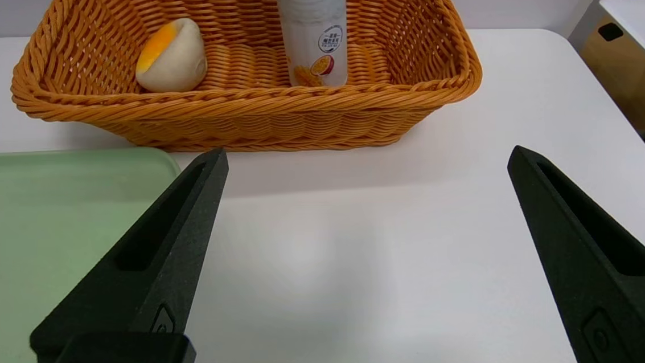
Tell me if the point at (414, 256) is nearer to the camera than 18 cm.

no

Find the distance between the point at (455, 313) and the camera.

The depth is 24.5 cm.

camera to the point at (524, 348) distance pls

Approximately 23.3 cm.

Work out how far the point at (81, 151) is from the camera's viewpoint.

Its depth is about 29.8 cm.

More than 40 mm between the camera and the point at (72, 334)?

yes

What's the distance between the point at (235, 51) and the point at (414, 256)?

About 26.5 cm.

